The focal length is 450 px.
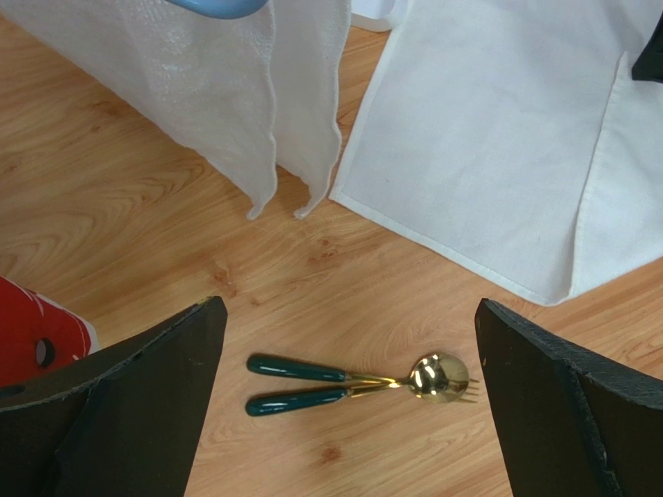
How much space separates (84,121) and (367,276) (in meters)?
0.279

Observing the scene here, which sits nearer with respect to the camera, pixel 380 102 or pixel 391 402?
pixel 391 402

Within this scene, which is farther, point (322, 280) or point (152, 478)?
point (322, 280)

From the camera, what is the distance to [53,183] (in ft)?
1.277

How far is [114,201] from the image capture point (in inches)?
15.32

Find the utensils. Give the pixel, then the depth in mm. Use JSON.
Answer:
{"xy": [328, 374], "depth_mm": 371}

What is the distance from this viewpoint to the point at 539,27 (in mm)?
421

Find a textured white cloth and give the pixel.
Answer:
(215,94)

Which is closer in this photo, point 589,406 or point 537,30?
point 589,406

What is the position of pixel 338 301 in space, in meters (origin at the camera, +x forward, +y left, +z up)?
(0.386, -0.007, -0.045)

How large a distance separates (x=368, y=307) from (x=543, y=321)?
158 mm

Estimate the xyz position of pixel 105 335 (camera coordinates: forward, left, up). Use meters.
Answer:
(0.376, 0.186, -0.071)

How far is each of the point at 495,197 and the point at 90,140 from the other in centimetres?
35.9

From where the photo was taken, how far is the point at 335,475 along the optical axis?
1.212 feet

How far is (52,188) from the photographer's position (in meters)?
0.389

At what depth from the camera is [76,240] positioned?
38.4cm

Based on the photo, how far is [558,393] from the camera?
8.7cm

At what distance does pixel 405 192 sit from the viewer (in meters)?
0.399

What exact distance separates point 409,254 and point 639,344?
8.89 inches
